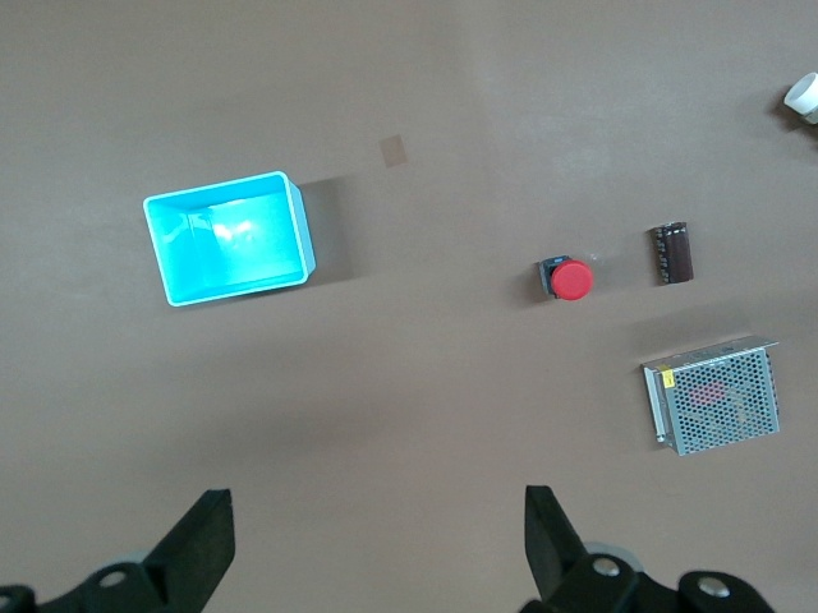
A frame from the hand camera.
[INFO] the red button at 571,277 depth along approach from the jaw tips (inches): 12.3
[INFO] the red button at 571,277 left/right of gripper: right
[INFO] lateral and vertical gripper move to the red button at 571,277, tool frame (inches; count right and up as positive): (6.3, 2.7)
